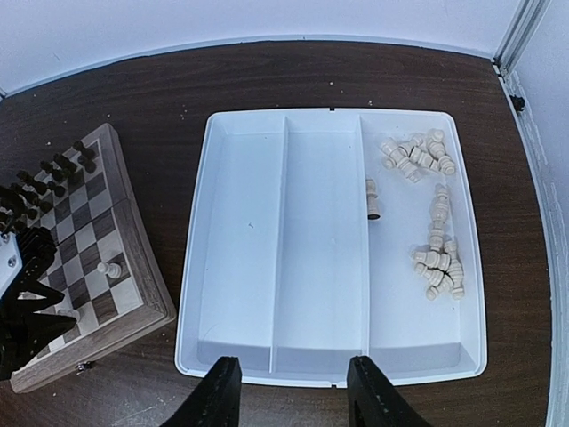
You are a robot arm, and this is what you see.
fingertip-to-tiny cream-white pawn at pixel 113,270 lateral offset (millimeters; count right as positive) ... -183
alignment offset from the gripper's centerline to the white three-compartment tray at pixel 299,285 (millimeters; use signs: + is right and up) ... (8, -90)
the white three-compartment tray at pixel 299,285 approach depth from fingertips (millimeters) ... 167
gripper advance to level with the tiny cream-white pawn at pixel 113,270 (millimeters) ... 161
